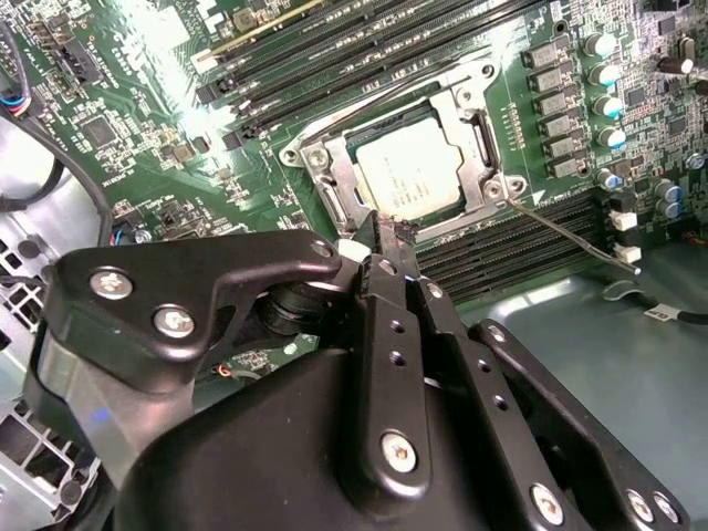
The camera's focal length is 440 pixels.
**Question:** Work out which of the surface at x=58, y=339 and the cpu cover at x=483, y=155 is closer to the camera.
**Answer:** The surface at x=58, y=339.

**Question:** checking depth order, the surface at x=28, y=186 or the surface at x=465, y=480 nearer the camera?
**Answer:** The surface at x=465, y=480.

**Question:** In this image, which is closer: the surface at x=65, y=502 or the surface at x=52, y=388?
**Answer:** The surface at x=52, y=388.

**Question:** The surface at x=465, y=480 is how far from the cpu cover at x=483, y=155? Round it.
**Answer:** Around 16 cm.

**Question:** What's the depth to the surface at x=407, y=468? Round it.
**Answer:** Around 6 cm.

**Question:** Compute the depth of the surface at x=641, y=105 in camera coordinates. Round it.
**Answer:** Around 19 cm.

